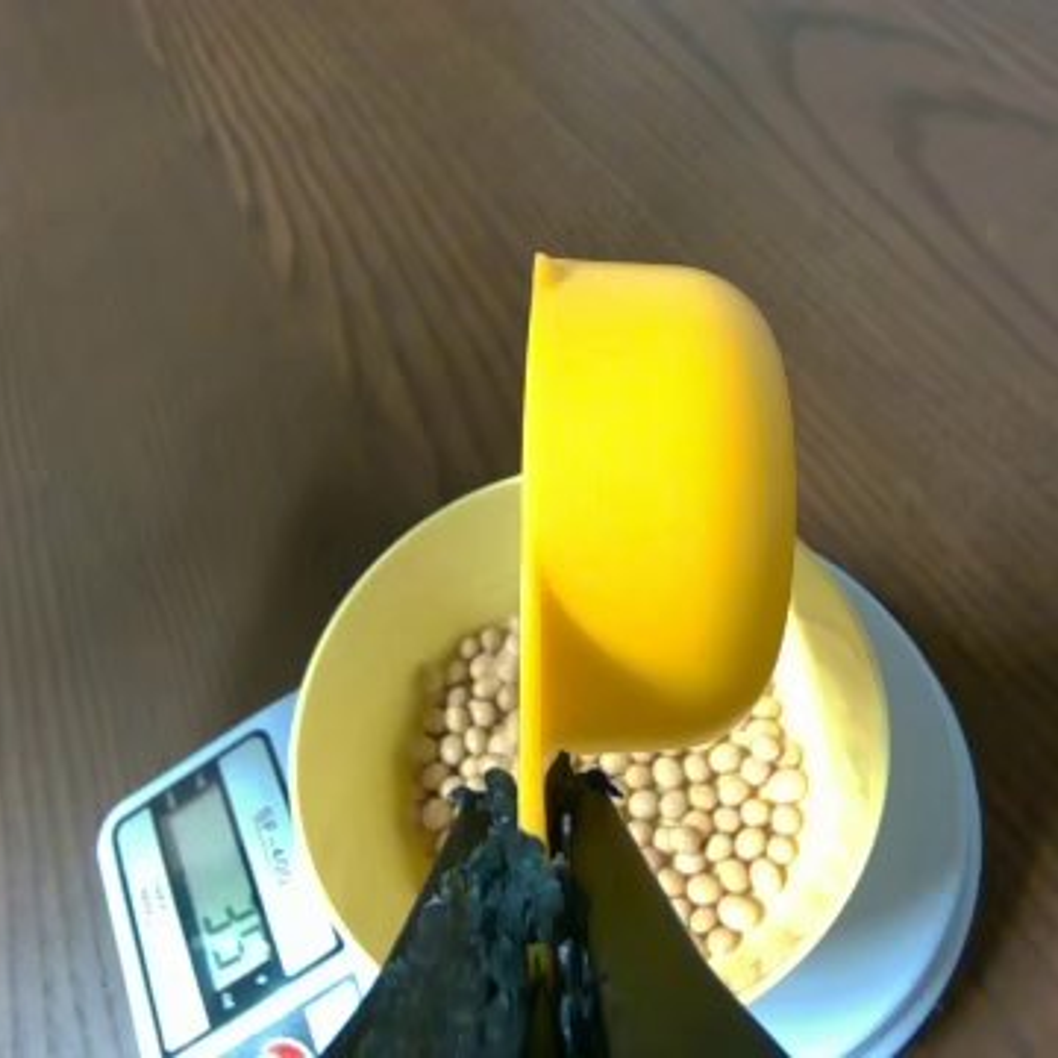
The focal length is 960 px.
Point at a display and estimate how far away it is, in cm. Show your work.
Location: (201, 836)
Opposite edges: (189, 799), (243, 973)
Size in pixels = sqrt((243 - 189)**2 + (973 - 799)**2) = 182 px
Real size ~ 5.0 cm
Depth = focal length * real size / size in pixels = 960 * 5.0 / 182 = 26.4 cm
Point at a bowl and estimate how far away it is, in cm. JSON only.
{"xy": [436, 589], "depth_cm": 22.9}
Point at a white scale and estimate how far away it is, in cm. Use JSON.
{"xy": [245, 971], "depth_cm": 24.3}
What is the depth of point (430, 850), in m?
0.22
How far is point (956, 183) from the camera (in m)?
0.35
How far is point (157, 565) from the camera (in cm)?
34.4
